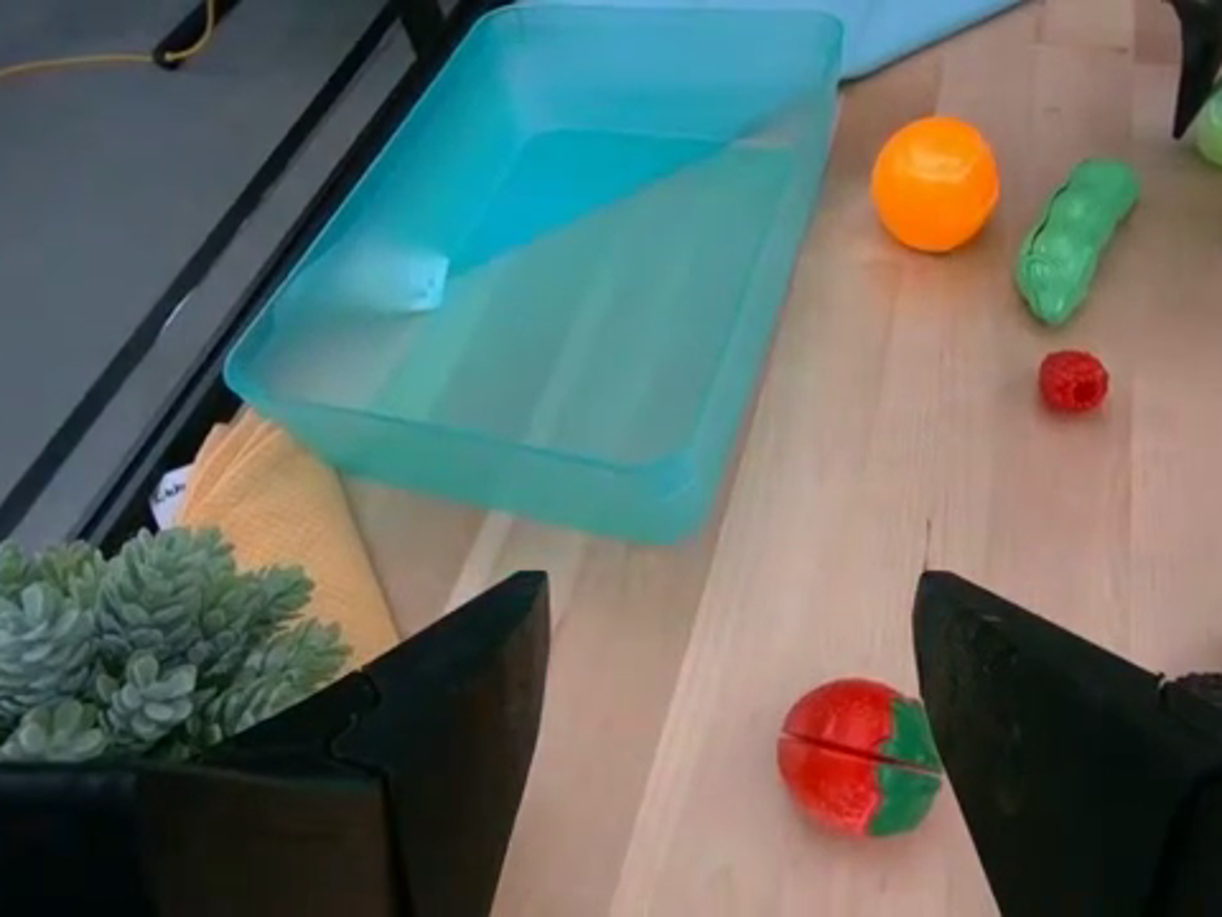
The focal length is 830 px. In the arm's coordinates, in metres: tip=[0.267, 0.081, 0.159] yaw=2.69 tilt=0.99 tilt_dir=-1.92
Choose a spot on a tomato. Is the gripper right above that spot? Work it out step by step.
Tomato: at (861, 760)
Where the gripper would land: (789, 864)
Offset right in the picture ≈ 0.023 m
Offset up in the picture ≈ 0.019 m
Picture right, in the arm's axes = (cos(yaw), sin(yaw)) = (cos(2.69), sin(2.69)) = (-0.900, 0.436)
Picture up, in the arm's axes = (-sin(yaw), cos(yaw)) = (-0.436, -0.900)
Move = offset right × picture right + offset up × picture up = 0.023 × (-0.900, 0.436) + 0.019 × (-0.436, -0.900) = (-0.029, -0.007) m
Target = tip + move = (0.267, 0.081) + (-0.029, -0.007) = (0.238, 0.074) m
Distance to move = √((-0.029)² + (-0.007)²) = 0.030 m
Lined up (within 0.02 m)? 0.030 ≥ 0.02, so no
